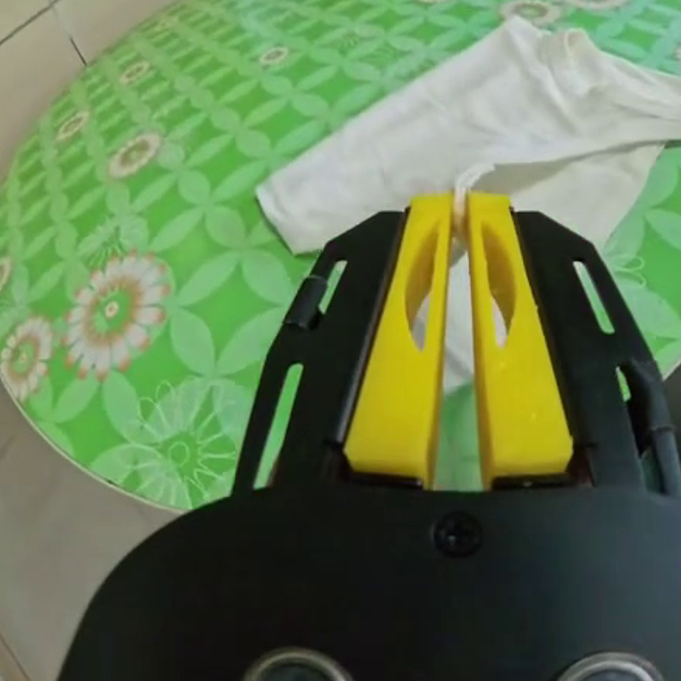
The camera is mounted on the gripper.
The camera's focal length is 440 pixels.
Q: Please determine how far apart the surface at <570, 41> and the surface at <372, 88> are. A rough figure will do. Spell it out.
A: Nine inches.
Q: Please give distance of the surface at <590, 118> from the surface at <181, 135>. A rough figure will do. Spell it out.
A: Eighteen inches.
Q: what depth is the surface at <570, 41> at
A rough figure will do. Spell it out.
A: Thirteen inches.
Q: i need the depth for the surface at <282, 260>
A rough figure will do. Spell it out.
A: Fourteen inches.
